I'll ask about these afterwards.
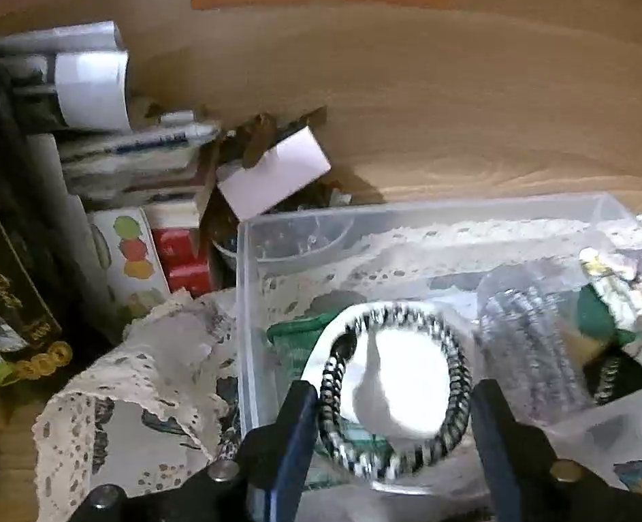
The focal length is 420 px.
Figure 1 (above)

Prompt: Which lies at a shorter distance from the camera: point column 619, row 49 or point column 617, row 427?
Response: Point column 617, row 427.

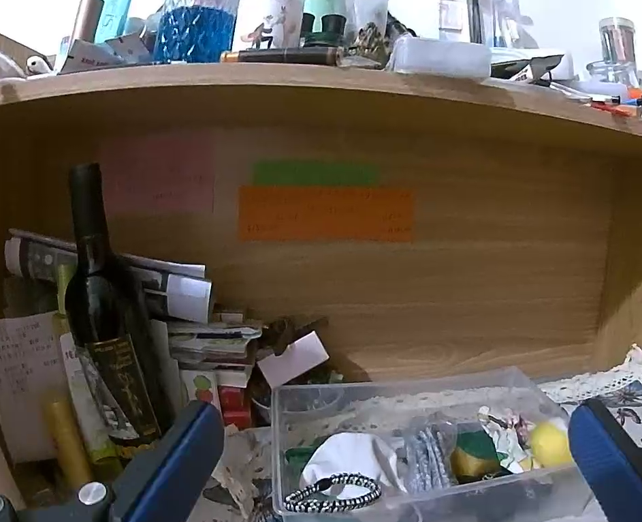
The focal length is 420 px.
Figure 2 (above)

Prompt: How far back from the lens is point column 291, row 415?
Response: 402 mm.

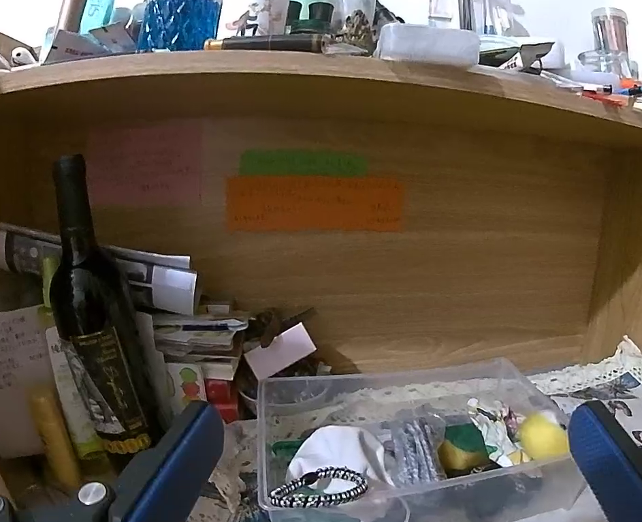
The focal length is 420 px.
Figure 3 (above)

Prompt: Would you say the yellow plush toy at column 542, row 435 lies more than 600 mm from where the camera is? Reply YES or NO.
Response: NO.

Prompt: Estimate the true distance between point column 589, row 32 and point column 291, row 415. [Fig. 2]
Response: 674 mm.

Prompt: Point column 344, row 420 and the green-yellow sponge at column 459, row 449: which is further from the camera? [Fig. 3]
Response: Point column 344, row 420.

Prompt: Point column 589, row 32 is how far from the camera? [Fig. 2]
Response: 475 mm.

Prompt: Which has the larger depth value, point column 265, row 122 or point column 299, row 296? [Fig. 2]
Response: Point column 299, row 296.

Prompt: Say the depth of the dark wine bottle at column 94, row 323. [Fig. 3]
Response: 286 mm.

